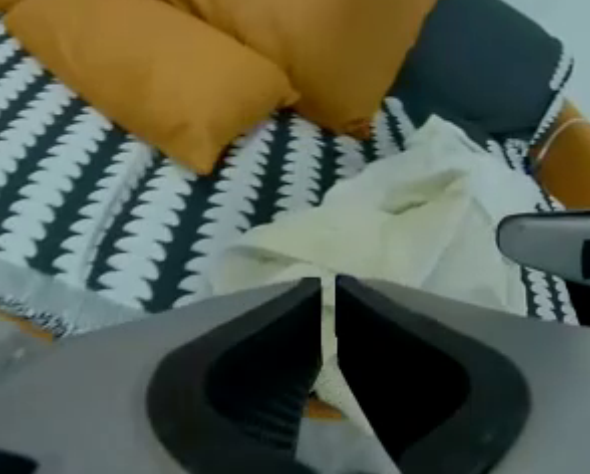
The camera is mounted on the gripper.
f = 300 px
(1) The surface at (103, 306) nearer to the lens than the surface at (55, 129)?
Options: No | Yes
Solution: Yes
(2) Can you tell how far the surface at (197, 282) is from the camera?
Options: 0.523 m | 0.258 m
Solution: 0.258 m
(3) How much more depth does the surface at (486, 25) have than the surface at (578, 233)?
Options: 0.163 m | 0.238 m | 0.349 m
Solution: 0.349 m
(4) What depth does the camera see the surface at (324, 185) at?
Options: 0.237 m | 0.341 m
Solution: 0.341 m
(5) Depth estimate for the surface at (231, 163), please.
Options: 0.170 m | 0.317 m | 0.589 m | 1.095 m
Solution: 0.317 m
(6) Checking: how far is the surface at (231, 163) from the surface at (324, 185)?
Options: 0.106 m | 0.071 m
Solution: 0.106 m
